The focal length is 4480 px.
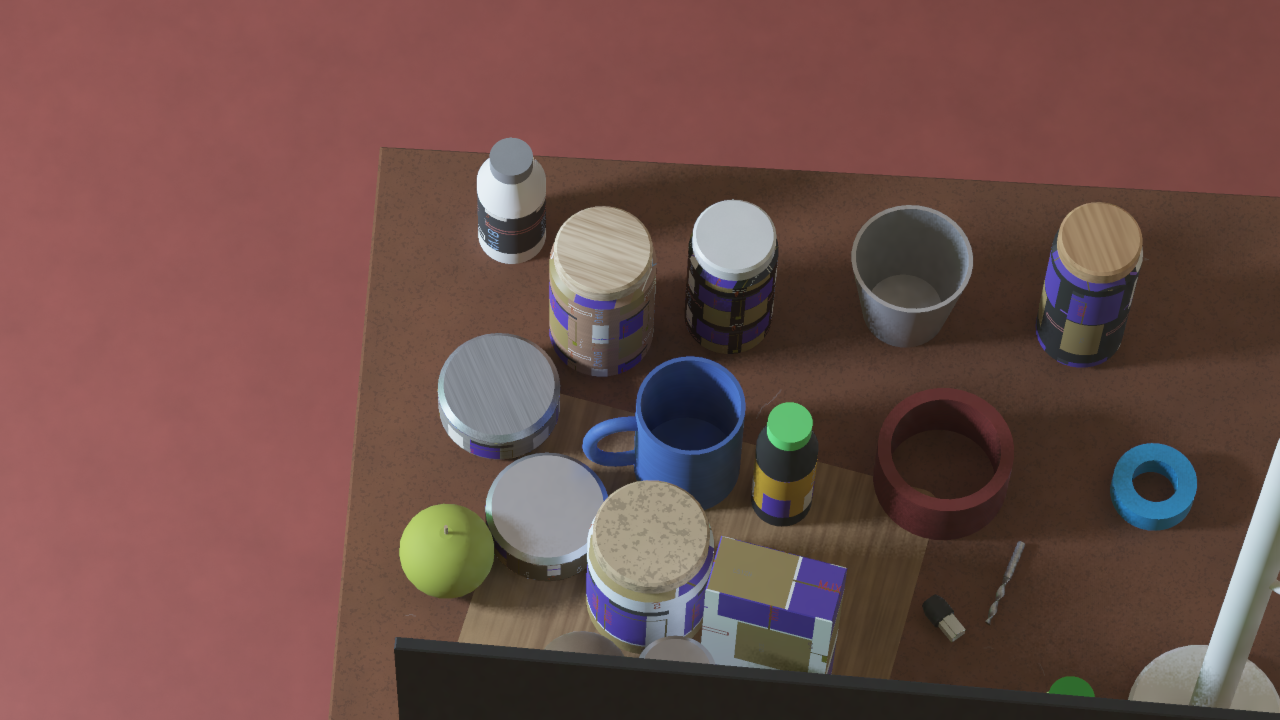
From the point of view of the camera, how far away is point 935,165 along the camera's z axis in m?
4.052

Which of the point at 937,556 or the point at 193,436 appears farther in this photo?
the point at 193,436

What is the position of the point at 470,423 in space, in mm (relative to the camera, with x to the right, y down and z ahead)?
(-117, 44, 3089)

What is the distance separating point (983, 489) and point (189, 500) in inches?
40.87

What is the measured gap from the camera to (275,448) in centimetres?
391.1

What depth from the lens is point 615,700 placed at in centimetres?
262.1

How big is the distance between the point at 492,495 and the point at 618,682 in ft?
1.594

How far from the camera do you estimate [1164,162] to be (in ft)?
13.313

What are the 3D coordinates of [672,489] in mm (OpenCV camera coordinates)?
(22, 86, 2982)

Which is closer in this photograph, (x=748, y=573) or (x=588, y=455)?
(x=748, y=573)

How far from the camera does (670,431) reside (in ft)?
10.247

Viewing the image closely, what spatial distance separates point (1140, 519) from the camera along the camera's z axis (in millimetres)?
3090

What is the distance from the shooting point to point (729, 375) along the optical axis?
3.044 m

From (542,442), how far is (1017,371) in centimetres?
34.0

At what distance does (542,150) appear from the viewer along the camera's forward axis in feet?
13.289

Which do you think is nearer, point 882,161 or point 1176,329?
point 1176,329

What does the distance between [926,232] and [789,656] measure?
367 millimetres

